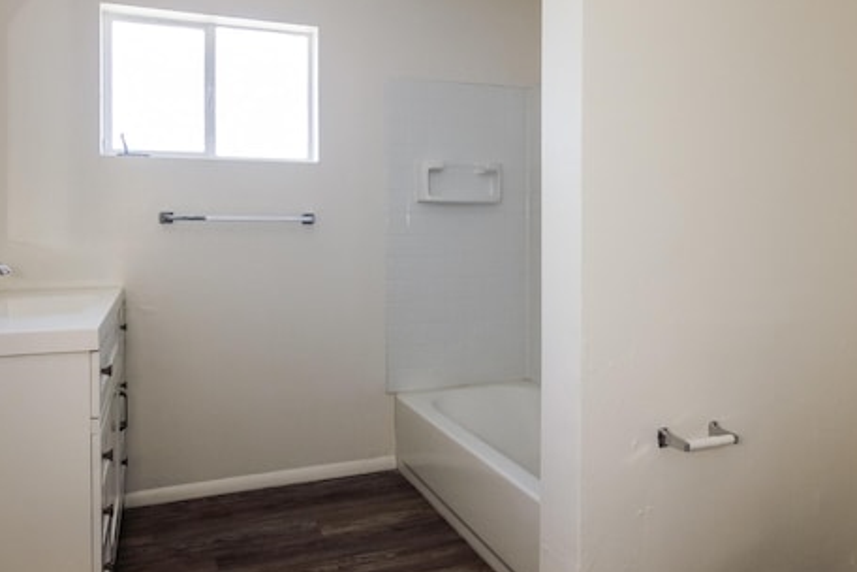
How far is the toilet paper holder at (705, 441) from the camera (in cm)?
134.6
